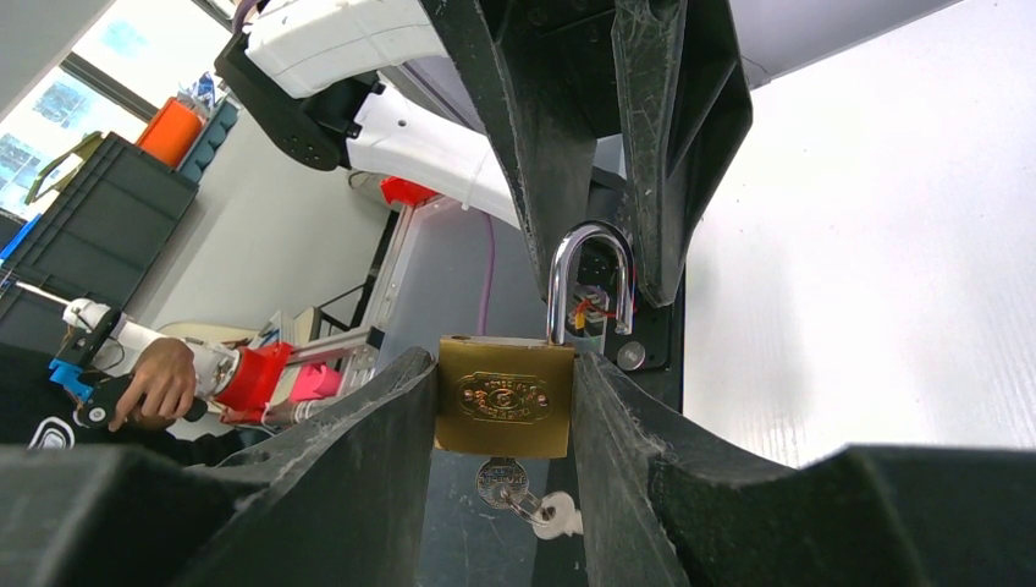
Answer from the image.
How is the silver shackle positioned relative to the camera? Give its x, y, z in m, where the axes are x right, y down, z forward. 0.021, -0.017, 0.152
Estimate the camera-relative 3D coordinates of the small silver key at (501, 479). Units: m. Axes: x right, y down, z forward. -0.004, 0.054, 0.151
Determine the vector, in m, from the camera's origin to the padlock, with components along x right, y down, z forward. -0.002, 0.023, 0.145
